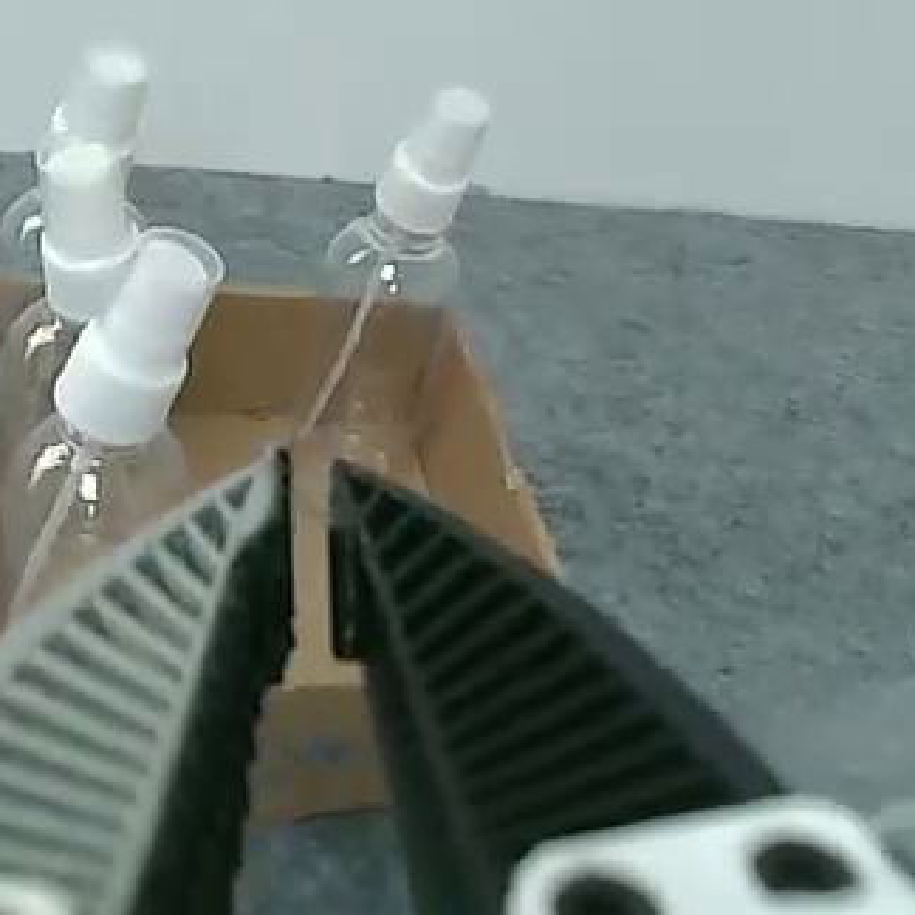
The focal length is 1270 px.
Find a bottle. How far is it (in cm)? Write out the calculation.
Location: (388, 283)
Edge pixels: (317, 285), (447, 312)
Apparent size = sqrt((447 - 317)**2 + (312 - 285)**2) = 133 px
Physical size ~ 4.8 cm
Distance = focal length * physical size / apparent size = 1270 * 4.8 / 133 = 45.8 cm
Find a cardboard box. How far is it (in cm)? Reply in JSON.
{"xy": [320, 758], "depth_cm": 31.9}
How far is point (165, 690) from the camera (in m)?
0.086
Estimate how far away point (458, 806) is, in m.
0.082
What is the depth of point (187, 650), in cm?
9.1
